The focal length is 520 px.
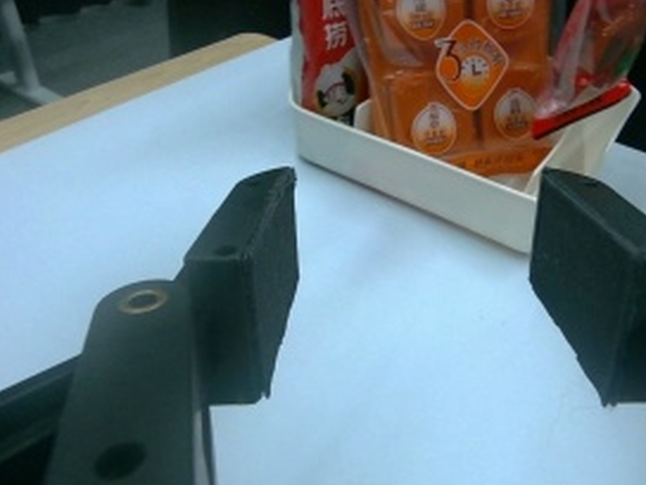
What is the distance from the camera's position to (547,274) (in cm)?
9.9

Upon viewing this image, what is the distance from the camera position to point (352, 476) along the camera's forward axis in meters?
0.233

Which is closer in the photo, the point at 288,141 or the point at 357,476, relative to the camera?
the point at 357,476

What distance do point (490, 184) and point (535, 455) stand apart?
16.0 cm

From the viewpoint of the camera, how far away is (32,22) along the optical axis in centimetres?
217.9

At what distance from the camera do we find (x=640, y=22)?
268mm

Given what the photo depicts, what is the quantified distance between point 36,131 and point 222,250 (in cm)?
44.5

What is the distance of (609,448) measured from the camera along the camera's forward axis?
0.246 meters

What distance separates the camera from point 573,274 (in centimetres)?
9.0

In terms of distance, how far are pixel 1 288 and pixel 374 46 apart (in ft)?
0.856

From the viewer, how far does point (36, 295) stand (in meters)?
0.302

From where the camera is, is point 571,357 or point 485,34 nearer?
point 571,357

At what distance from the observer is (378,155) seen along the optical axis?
35.9 cm

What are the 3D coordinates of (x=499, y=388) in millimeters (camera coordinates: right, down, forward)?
(95, 79, 269)

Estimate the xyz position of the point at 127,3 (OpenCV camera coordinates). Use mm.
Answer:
(-896, -1104, 2462)

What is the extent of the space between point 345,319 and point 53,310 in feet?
0.515

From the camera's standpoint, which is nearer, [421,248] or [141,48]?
[421,248]

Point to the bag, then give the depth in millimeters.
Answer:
(440, 51), 342 millimeters
